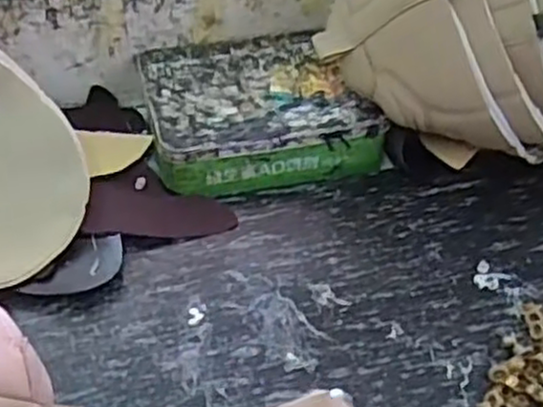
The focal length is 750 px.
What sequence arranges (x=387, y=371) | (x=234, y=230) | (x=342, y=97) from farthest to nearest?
(x=342, y=97), (x=234, y=230), (x=387, y=371)

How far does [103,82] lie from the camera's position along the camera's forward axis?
0.507 m

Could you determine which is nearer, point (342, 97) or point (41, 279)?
point (41, 279)

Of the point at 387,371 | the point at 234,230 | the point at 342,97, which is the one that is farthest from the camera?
the point at 342,97

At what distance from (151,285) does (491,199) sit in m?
0.216

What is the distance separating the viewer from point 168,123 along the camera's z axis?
1.479ft

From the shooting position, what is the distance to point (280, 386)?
1.180ft

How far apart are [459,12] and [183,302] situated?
0.220 meters

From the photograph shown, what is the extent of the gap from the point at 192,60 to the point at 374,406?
256mm

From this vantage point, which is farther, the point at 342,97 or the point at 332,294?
the point at 342,97

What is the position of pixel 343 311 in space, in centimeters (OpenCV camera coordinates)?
(3.8, 5.7, 39.5)

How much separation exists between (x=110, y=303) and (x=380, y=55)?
20.8 cm

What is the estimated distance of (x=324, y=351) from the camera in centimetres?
37.6

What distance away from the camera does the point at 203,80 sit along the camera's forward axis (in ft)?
1.587

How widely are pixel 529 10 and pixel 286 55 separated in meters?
0.160

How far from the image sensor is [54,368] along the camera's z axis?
353mm

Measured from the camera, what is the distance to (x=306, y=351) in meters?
0.375

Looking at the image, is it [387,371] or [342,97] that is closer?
[387,371]

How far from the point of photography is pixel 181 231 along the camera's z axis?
42.5cm

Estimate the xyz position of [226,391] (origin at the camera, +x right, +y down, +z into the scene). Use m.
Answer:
(-0.021, 0.089, 0.355)

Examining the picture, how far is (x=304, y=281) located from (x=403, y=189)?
0.101 m

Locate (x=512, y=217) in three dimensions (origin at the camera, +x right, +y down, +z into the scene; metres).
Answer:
(0.145, 0.008, 0.455)

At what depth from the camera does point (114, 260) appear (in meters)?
0.398
